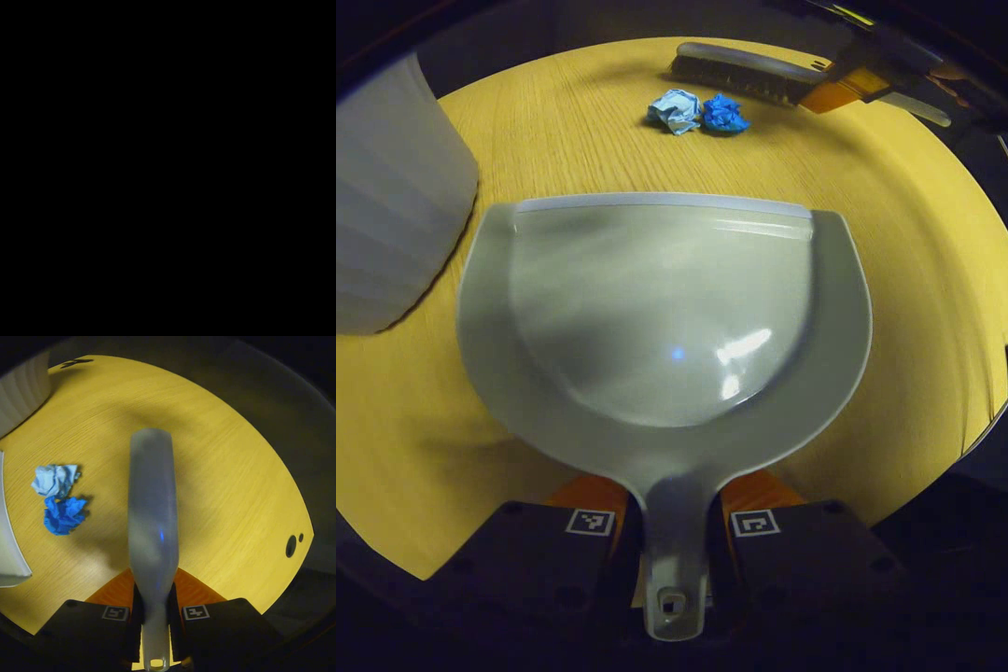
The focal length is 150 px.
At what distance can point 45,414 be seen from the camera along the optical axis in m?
0.111

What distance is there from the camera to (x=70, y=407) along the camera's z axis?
123mm

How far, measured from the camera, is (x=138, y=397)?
149 mm

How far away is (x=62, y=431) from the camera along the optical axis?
0.403 feet

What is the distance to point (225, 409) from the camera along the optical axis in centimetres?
18.2

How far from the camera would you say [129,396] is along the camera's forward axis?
145 mm

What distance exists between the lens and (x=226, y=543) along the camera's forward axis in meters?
0.164
